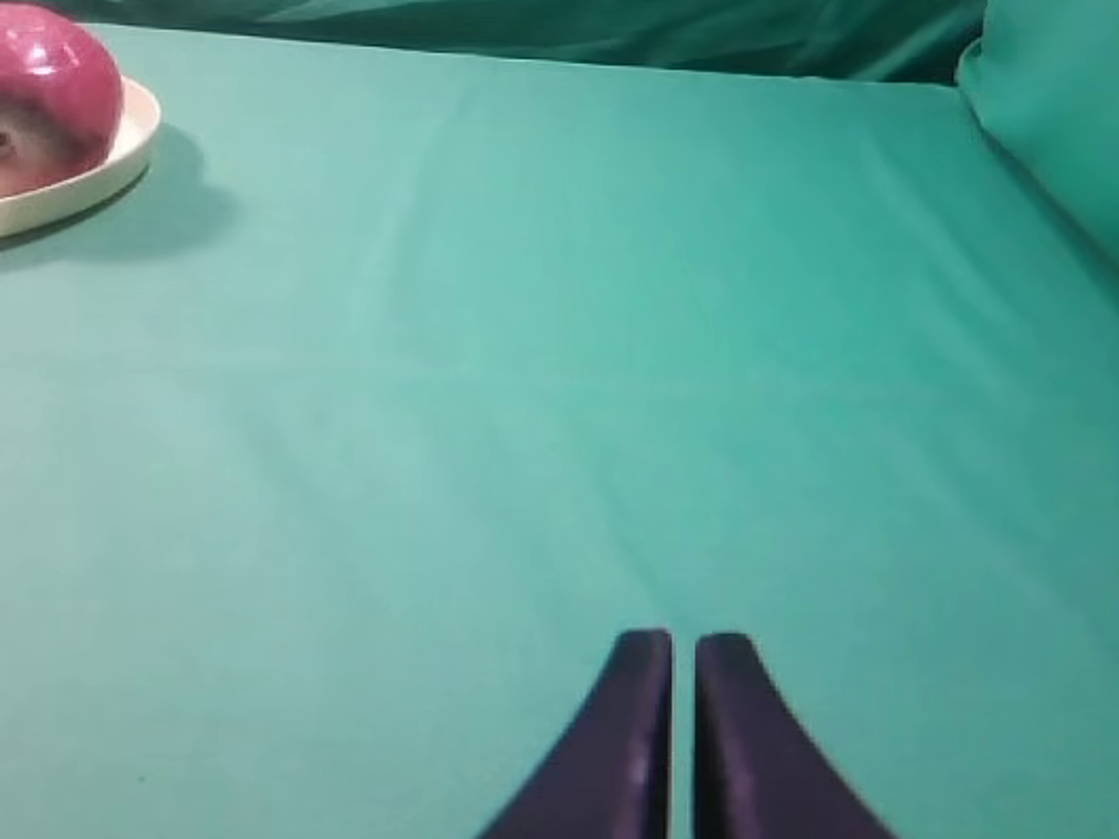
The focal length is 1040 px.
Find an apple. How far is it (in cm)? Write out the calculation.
Location: (58, 75)
Opposite edges: (61, 18), (61, 181)
Span in the image = 181 - 18 = 163 px
Real span ~ 7.1 cm
Distance = focal length * real span / span in the image = 1040 * 7.1 / 163 = 45.3 cm
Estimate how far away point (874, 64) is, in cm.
70.0
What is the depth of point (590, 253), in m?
0.472
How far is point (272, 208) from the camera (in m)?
0.486
